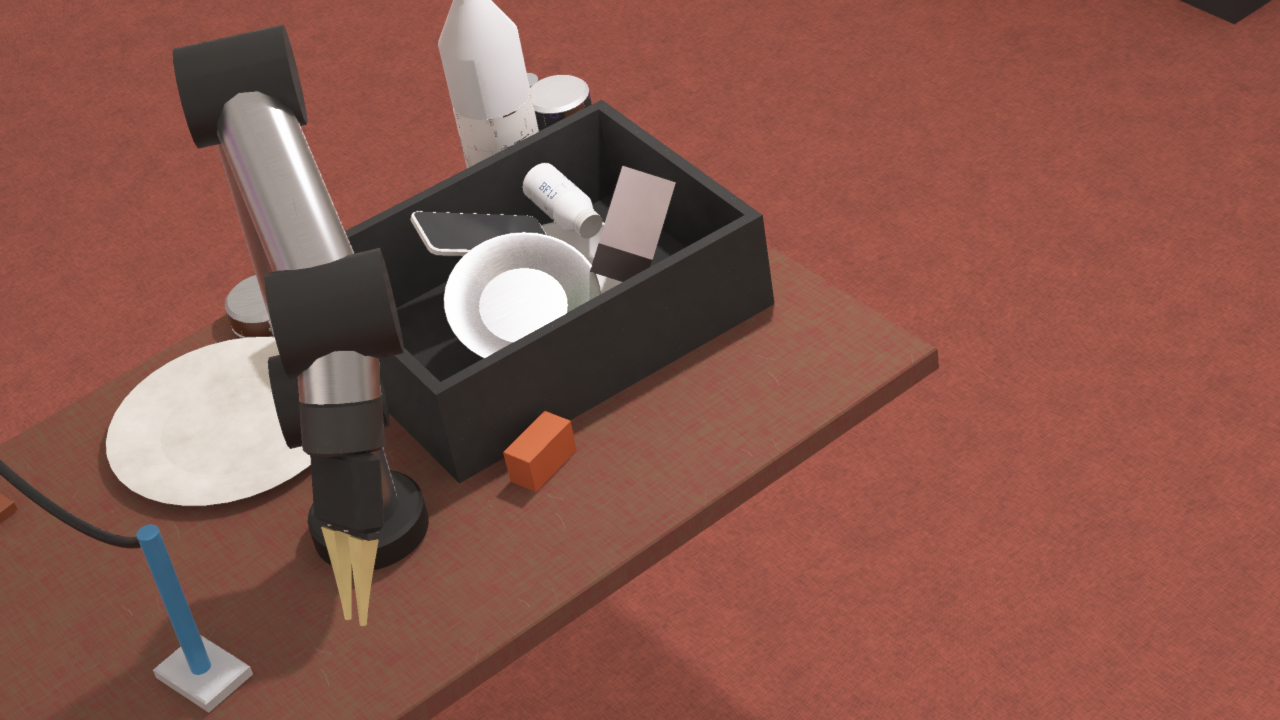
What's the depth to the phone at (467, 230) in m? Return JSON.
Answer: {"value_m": 2.46}
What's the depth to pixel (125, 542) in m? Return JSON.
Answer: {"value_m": 2.08}
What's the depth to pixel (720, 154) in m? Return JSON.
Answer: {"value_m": 4.08}
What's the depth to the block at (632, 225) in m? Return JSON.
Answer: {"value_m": 2.37}
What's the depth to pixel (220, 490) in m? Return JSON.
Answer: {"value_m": 2.34}
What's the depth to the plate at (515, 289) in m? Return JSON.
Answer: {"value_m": 2.42}
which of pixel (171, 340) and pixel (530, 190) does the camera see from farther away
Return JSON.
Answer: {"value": "pixel (171, 340)"}
